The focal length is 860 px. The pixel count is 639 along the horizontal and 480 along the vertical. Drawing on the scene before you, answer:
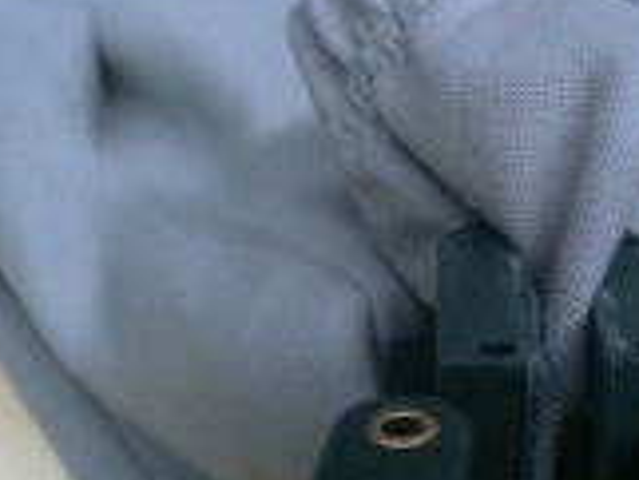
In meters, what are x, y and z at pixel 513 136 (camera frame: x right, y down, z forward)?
(0.022, -0.012, 0.097)

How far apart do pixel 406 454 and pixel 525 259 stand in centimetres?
3.5

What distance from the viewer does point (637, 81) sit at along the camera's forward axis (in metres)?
0.096

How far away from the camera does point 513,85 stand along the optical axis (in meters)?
0.099

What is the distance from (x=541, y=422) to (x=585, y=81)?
40 millimetres

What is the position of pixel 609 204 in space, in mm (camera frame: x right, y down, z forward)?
(32, -4, 91)

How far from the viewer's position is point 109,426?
0.183 meters

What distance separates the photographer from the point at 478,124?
0.100 metres

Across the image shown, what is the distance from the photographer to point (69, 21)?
0.246 m

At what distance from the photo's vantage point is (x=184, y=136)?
22.5 centimetres

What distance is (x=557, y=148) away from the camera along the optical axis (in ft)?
0.315

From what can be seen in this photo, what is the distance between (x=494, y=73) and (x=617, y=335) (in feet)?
0.123

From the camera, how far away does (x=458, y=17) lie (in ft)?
0.361

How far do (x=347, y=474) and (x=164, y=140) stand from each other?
0.551ft

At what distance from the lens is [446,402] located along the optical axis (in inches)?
3.03

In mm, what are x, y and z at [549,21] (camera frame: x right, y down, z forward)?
(29, -27, 105)
